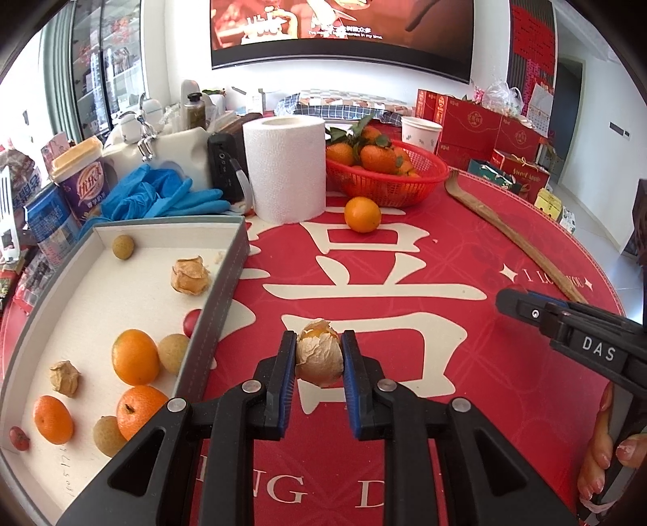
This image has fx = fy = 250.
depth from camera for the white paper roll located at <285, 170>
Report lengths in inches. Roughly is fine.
8
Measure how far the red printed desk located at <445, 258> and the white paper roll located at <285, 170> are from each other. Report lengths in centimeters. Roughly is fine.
17
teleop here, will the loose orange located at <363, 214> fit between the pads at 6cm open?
Yes.
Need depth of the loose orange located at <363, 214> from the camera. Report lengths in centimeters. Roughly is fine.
22
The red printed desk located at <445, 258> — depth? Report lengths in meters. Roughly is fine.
0.21
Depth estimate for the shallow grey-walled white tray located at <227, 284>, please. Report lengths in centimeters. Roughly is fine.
17
